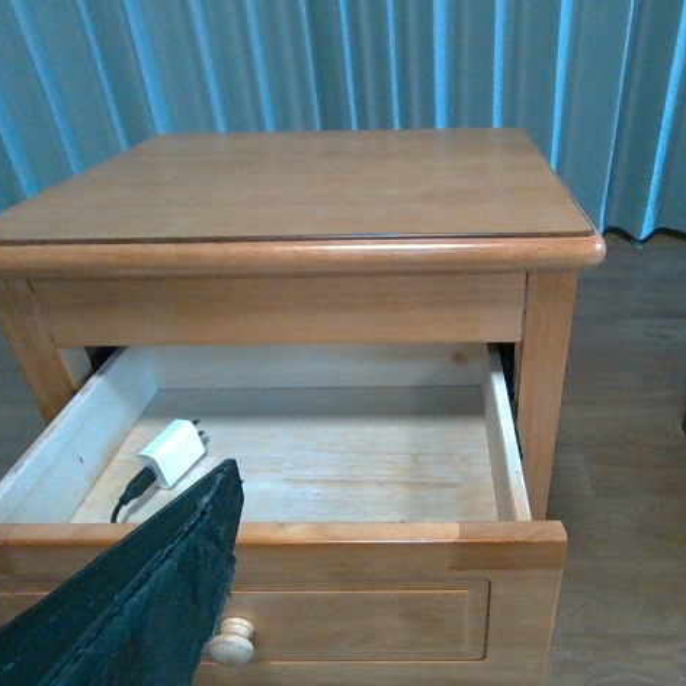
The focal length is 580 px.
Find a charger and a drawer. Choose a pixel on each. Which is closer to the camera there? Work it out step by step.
Charger: pixel (178, 446), depth ≈ 47.0 cm
Drawer: pixel (397, 563), depth ≈ 29.9 cm
Compare the depths: 29.9 < 47.0
Closer: drawer
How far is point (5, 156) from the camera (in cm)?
149.3
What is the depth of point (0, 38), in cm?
135.3
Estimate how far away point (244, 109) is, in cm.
148.3
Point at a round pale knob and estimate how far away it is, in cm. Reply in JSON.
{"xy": [228, 648], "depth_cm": 30.9}
